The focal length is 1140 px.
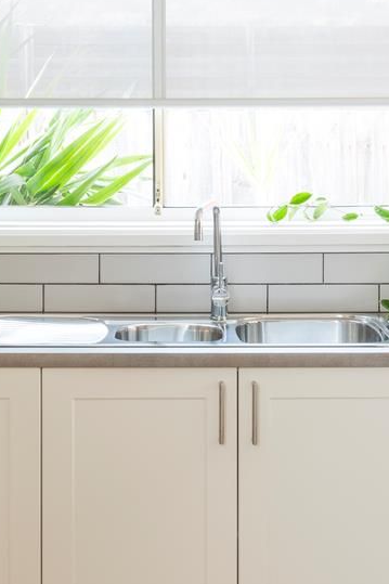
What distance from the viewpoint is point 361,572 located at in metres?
2.70

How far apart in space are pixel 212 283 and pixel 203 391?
21.5 inches

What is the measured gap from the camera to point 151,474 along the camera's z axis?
2671 millimetres

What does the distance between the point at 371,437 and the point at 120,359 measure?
62cm

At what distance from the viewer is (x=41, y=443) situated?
2661 millimetres

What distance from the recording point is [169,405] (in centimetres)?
267

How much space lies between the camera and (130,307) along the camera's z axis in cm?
329

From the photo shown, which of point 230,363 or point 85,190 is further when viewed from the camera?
point 85,190

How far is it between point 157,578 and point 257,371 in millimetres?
545

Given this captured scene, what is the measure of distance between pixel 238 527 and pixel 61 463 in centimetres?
44

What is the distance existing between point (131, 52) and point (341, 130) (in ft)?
2.17

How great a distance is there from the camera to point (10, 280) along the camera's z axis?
327cm

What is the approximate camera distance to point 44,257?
10.7 ft

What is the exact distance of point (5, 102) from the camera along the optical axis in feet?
10.9

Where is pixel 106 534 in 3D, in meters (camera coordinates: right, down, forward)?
(-0.21, 0.57, 2.67)

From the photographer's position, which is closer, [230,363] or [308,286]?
[230,363]

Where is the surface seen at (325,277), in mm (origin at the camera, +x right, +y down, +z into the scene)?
(375, -40, 3297)

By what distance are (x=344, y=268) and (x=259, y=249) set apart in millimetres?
248

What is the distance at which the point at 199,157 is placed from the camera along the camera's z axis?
3424 mm

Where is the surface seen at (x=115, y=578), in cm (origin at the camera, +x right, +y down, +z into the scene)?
(-19, 68, 268)

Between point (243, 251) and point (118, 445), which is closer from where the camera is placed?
point (118, 445)
